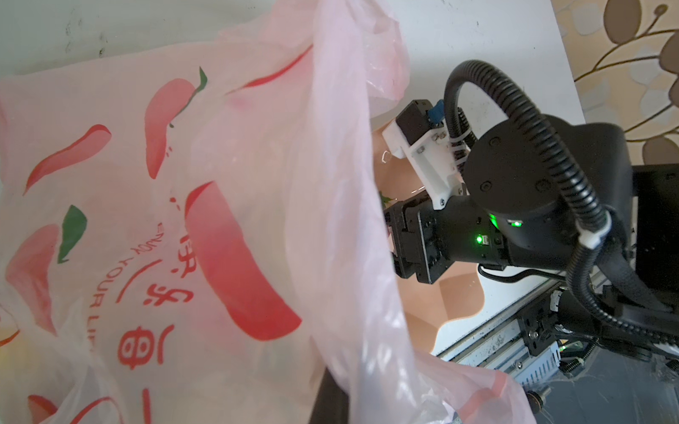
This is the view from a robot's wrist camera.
In this picture, how far from the camera is the point at 443,185? Tell me briefly. Answer: 23.4cm from the camera.
In this picture, how far from the camera is the point at 636,373? Tell me briefly. Answer: 54.1cm from the camera.
In this picture, how far from the camera is the point at 20,393? Tell me briefly. Answer: 19.2cm from the camera.
In this picture, how far from the camera is the point at 572,390? Tell me briefly. Answer: 47.2cm from the camera.
In this picture, how far from the camera is the point at 606,383? Tell me briefly. Answer: 50.6cm from the camera.
In this picture, how far from the camera is the point at 441,258? Tell me briefly. Answer: 25.4cm from the camera.
